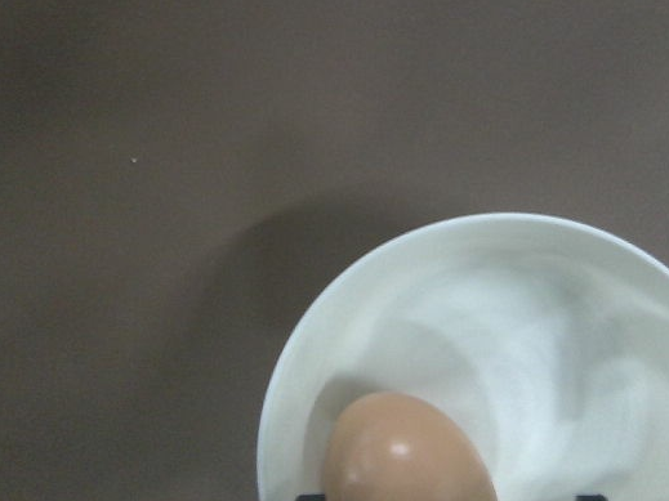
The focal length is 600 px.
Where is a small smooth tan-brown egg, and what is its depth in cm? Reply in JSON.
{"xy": [395, 450], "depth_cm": 15.6}
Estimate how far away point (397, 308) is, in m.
0.183
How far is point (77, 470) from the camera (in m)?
0.189
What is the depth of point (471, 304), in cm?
18.5
